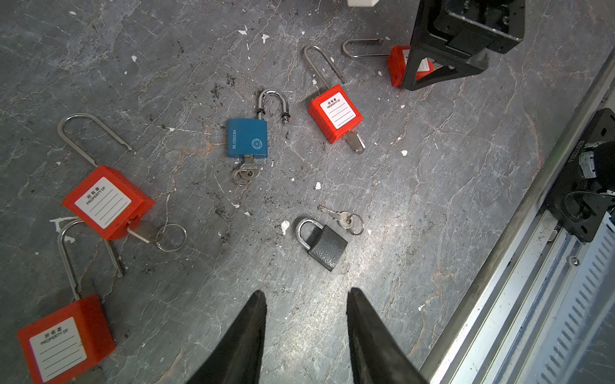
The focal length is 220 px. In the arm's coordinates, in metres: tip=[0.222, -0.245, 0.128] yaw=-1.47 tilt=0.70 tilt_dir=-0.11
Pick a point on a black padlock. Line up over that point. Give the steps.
Black padlock: pixel (324, 245)
Going straight down, the gripper lands at: (283, 267)
Error right in the picture ≈ 0.037 m
Error up in the picture ≈ 0.018 m
Picture right, in the arm's axes = (cos(yaw), sin(yaw)) = (cos(-1.47), sin(-1.47)) = (0.101, -0.995)
Picture up, in the arm's axes = (-sin(yaw), cos(yaw)) = (0.995, 0.101)
Move = error right × picture right + error up × picture up = 0.037 × (0.101, -0.995) + 0.018 × (0.995, 0.101) = (0.022, -0.035) m
New position = tip + move = (0.222, -0.245) + (0.022, -0.035) = (0.244, -0.280) m
Length of the move = √(0.022² + (-0.035)²) = 0.041 m
Lined up before the move (within 0.02 m)? 0.041 ≥ 0.02, so no
